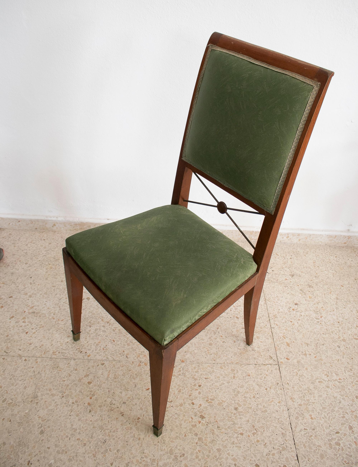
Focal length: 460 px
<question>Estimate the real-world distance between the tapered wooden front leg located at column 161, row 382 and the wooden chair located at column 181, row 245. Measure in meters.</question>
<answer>0.391 m</answer>
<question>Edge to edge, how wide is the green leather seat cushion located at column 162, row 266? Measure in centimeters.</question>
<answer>37.8 cm</answer>
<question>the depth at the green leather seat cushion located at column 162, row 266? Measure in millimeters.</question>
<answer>1282 mm</answer>
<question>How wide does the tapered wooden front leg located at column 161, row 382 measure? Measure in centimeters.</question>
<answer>5.0 cm</answer>
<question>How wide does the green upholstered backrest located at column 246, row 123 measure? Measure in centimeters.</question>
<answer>39.2 cm</answer>
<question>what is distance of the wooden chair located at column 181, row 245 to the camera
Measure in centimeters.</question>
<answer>136.3 cm</answer>
